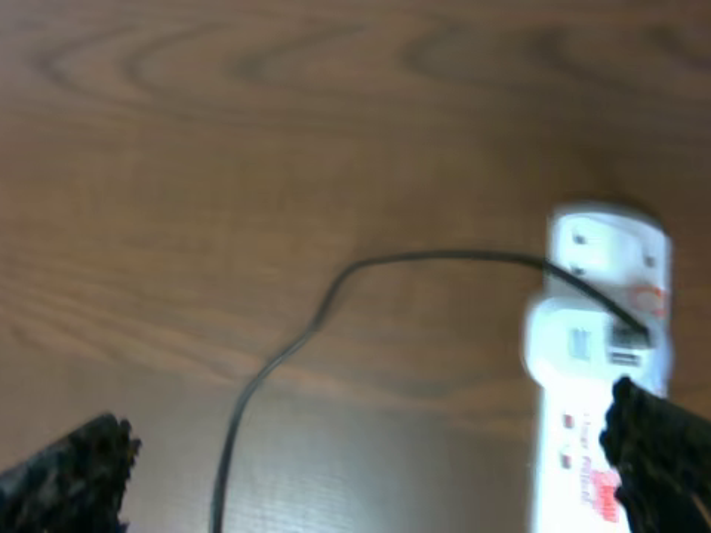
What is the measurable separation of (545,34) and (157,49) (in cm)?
31.2

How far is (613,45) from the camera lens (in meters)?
0.333

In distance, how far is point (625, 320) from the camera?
24.8 cm

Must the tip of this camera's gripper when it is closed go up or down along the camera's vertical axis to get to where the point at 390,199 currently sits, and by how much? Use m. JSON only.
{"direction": "up", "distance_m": 0.083}

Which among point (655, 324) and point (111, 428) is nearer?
point (111, 428)

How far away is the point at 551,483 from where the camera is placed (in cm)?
27.3

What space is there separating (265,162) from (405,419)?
0.701 ft

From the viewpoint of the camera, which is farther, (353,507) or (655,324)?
(353,507)

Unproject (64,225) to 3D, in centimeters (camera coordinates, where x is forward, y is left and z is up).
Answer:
(39.2, 24.2, 3.4)

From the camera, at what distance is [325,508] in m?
0.318

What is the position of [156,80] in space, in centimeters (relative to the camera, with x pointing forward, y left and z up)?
(39.9, 16.8, 15.7)

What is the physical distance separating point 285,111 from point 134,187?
0.452 ft

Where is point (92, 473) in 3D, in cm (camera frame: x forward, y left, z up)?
(8.3, 4.6, -3.6)

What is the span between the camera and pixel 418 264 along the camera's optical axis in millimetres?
333

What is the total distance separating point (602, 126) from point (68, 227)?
1.358 ft

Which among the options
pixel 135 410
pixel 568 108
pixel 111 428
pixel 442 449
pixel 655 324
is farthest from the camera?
pixel 135 410

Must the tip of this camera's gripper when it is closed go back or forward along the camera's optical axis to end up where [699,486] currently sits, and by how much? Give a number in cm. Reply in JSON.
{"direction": "back", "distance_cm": 2.5}

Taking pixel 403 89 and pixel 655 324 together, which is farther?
pixel 403 89

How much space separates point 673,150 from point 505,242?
123 millimetres

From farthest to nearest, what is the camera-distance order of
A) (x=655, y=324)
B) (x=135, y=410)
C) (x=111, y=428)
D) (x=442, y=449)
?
1. (x=135, y=410)
2. (x=442, y=449)
3. (x=655, y=324)
4. (x=111, y=428)

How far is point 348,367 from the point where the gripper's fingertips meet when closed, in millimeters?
238

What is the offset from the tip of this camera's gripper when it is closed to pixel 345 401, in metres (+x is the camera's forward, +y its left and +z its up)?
(0.232, 0.005, -0.058)

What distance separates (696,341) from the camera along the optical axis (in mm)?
295

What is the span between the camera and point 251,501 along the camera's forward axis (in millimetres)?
327

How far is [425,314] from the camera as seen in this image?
32.7cm

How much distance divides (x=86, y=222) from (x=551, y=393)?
0.368 m

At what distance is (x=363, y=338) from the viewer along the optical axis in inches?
13.05
